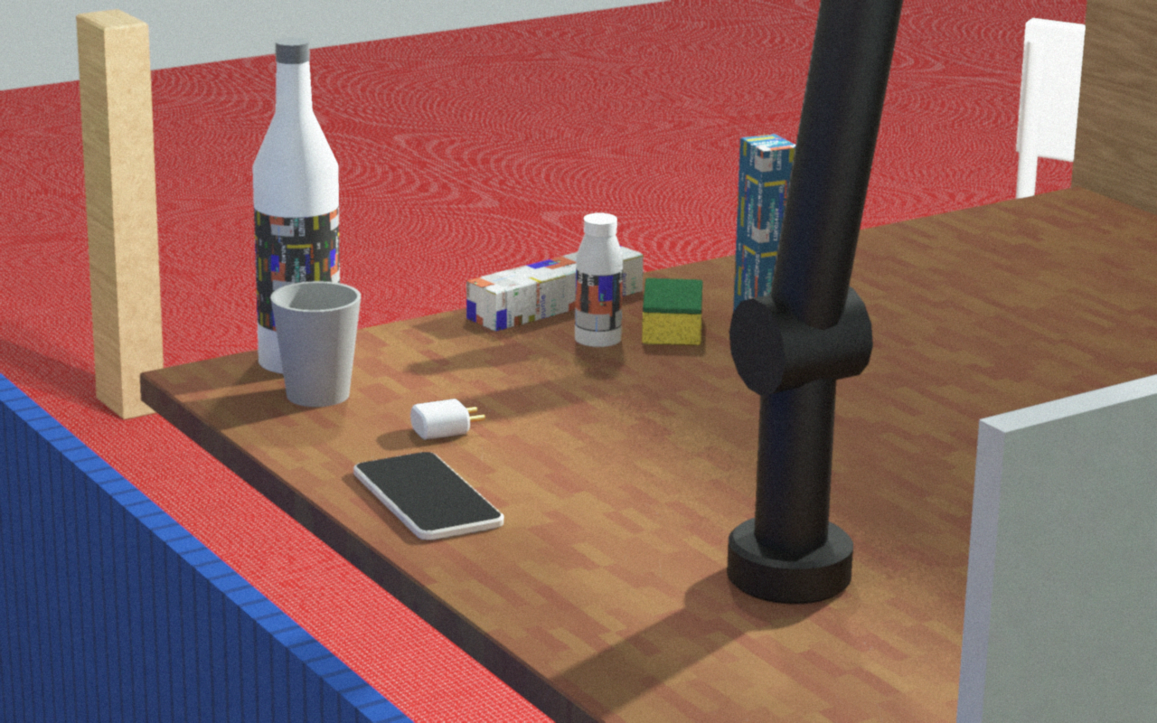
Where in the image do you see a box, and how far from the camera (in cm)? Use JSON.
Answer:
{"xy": [537, 291], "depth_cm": 250.5}

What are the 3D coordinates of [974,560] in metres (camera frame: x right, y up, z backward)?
(0.211, -0.106, -1.385)

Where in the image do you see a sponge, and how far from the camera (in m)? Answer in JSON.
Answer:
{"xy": [672, 312], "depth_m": 2.445}

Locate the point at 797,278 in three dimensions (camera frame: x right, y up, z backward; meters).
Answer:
(0.157, 0.059, -1.865)

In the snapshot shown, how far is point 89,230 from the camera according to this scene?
4.645 m

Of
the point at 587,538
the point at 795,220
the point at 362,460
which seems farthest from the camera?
the point at 362,460

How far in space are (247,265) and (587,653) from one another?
12.189 feet

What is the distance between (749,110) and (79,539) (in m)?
4.994

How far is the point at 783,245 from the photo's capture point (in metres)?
1.868

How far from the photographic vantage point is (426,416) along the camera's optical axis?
2.222m

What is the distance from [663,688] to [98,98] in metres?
2.904

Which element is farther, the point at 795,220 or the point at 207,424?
the point at 207,424

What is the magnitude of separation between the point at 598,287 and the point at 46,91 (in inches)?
180.87

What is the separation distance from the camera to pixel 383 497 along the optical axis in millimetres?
2101

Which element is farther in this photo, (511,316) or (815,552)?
(511,316)

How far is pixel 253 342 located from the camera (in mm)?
5058

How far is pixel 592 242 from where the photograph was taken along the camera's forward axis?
2423 mm

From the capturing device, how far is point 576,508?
210.4 cm

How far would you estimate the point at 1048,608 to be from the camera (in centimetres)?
140.6
